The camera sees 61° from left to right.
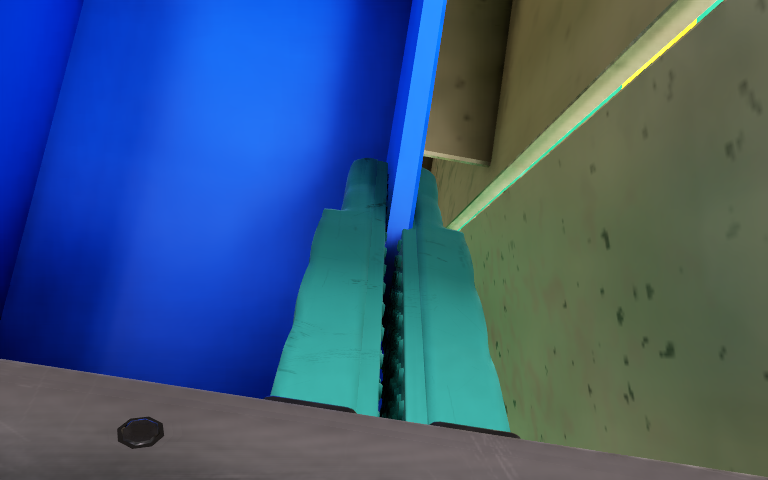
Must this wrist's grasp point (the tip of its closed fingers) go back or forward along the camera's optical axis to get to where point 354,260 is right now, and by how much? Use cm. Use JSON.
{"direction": "back", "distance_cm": 7.0}

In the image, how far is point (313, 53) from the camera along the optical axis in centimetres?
23.4

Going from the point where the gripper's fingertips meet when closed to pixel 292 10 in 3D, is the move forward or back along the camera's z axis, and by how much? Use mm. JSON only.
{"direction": "forward", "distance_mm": 28}

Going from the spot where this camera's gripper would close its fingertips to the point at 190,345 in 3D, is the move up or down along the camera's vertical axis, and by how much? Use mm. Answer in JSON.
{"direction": "down", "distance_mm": 48}

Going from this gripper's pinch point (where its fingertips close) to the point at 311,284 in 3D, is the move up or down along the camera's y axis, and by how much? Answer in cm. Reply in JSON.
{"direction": "down", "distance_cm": 2.2}

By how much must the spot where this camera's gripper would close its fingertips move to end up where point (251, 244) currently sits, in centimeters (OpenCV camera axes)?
(-4.6, 1.5, 1.3)

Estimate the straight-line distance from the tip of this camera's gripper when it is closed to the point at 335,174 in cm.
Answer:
2.8

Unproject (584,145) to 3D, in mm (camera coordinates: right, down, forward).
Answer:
(112, -53, 365)

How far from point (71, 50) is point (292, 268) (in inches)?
4.25

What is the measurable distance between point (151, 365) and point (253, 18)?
12.5cm

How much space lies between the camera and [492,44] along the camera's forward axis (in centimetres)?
62.0

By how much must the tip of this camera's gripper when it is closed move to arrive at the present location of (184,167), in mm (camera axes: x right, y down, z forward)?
(-69, -11, 15)

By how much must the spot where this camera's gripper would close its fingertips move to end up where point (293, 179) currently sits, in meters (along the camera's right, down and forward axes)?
(-0.032, -0.008, 0.018)

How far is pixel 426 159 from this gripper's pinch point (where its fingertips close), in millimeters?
875

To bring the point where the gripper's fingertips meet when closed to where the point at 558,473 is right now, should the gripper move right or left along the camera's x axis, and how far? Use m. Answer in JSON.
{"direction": "right", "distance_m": 0.019}

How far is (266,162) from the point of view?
8.90 inches

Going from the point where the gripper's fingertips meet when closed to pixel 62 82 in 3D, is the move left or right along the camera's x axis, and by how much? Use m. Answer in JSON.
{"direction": "left", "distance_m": 0.111}

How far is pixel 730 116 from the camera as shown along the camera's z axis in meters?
0.237

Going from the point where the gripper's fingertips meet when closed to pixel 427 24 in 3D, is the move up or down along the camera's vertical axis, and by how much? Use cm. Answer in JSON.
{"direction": "up", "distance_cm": 4.2}

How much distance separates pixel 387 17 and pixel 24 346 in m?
0.166
